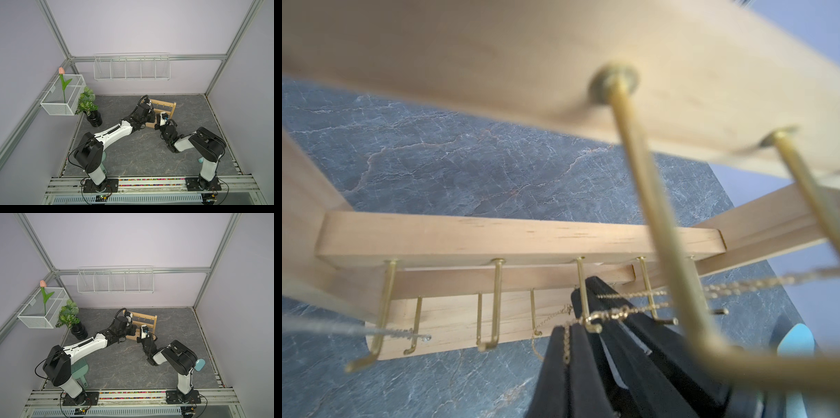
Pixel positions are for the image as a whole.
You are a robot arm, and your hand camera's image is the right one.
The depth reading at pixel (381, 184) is 0.265 meters.
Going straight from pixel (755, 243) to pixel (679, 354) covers 0.078 meters.
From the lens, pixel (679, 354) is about 0.115 meters away.
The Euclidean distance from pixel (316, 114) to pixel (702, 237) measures 0.407 meters.
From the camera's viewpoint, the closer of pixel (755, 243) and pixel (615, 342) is pixel (615, 342).
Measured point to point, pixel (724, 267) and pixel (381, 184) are 0.334 meters apart.
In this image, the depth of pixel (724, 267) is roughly 0.153 meters.
